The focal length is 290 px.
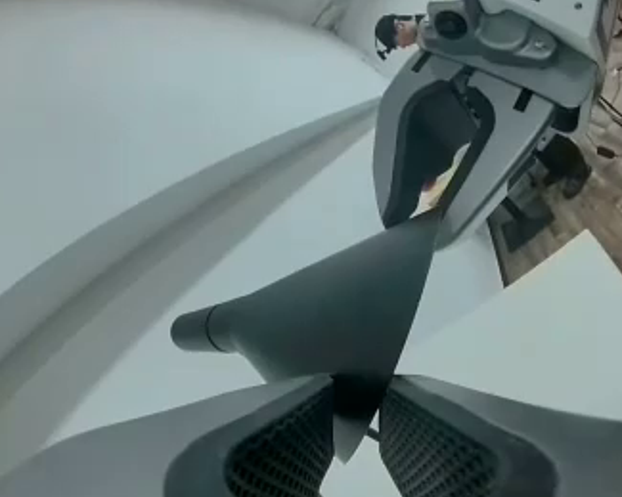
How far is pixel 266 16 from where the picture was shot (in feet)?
7.787

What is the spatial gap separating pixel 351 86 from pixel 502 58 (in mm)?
2159

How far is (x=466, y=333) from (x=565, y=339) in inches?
9.68

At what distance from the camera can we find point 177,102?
77.7 cm

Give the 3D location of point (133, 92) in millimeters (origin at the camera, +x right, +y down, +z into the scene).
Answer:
(-517, -431, 709)

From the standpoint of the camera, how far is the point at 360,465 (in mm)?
542

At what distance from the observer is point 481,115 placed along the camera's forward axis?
0.416 feet

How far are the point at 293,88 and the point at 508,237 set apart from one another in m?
1.696

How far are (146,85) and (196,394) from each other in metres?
0.848

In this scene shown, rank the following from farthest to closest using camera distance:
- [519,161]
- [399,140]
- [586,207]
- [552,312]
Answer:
[586,207] > [552,312] > [399,140] > [519,161]

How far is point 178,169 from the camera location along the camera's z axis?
2.059 ft

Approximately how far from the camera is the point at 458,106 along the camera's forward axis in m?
0.152

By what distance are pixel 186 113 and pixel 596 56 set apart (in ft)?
2.955

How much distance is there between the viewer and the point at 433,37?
12.5 centimetres

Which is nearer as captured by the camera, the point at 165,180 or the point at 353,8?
the point at 165,180

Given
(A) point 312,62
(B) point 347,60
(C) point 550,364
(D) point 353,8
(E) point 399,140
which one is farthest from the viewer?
(D) point 353,8

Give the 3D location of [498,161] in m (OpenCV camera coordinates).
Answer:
(0.089, -0.042, 0.116)

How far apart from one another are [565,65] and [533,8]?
3.2 centimetres

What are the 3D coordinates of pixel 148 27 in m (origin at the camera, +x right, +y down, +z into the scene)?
(-0.750, -0.952, 1.016)

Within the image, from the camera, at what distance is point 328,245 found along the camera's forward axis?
3.181ft

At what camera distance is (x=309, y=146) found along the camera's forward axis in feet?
4.505

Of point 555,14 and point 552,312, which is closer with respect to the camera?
point 555,14

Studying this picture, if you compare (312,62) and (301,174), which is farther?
(312,62)
